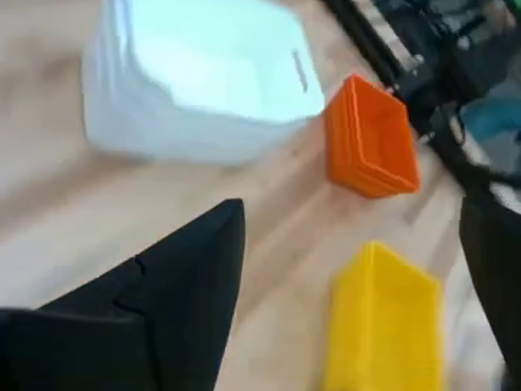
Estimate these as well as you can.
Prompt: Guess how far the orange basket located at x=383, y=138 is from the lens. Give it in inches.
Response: 26.8

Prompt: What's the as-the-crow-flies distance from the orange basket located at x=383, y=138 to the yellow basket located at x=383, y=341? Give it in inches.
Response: 10.9

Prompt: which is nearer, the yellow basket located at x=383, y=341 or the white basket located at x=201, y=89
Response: white basket

